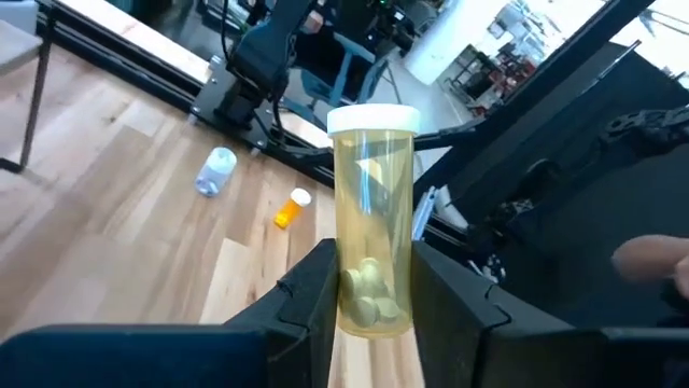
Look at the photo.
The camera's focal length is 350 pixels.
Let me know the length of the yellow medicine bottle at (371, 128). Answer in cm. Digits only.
6.3
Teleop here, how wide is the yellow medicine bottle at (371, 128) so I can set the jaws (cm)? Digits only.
2.2
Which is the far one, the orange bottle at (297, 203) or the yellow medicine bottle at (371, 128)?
orange bottle
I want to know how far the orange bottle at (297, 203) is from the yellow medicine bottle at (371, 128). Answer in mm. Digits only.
397
